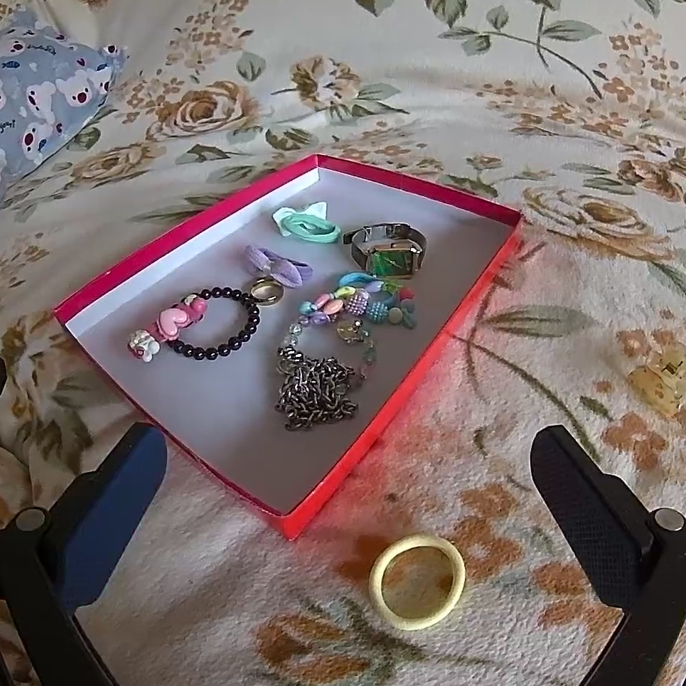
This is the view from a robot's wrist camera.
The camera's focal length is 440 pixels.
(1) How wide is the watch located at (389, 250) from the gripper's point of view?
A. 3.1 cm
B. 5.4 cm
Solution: B.
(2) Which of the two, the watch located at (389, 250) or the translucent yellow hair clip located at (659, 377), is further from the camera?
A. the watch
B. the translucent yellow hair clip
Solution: A.
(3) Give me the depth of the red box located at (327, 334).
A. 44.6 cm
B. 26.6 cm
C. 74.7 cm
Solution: B.
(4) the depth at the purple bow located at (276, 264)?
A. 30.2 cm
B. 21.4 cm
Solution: A.
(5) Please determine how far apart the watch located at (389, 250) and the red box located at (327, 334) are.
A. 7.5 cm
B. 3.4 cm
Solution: A.
